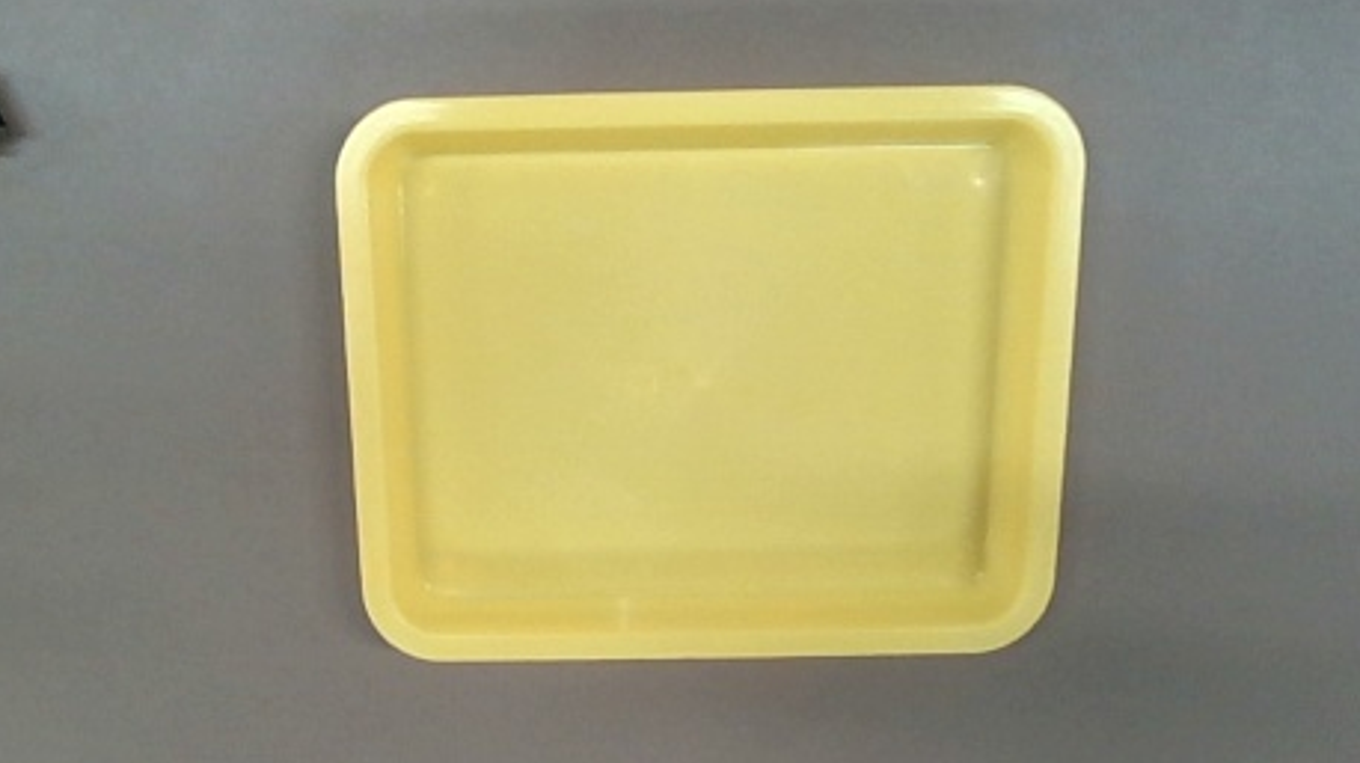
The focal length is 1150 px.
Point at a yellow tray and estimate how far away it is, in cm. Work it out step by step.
Pixel: (708, 360)
Opposite edges: (352, 380), (1067, 367)
Size in pixels = sqrt((1067 - 352)^2 + (380 - 367)^2) = 715 px
True size: about 33.0 cm
Distance = focal length * true size / size in pixels = 1150 * 33.0 / 715 = 53.1 cm
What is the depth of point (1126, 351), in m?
0.546
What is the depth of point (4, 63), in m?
0.532
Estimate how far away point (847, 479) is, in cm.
56.2
